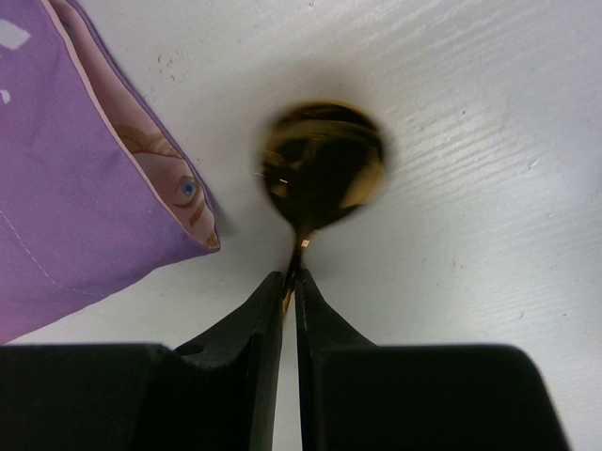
What distance separates the surface at (282,130) from the camera? It's 11.4 centimeters away.
Find a gold spoon. Give the pixel, then the depth in cm. (322,164), 11.8 centimeters
What's the depth of the surface at (49,140) in this frame? Maybe 10.3 centimeters.
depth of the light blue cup I can't tell, because I don't see any light blue cup.
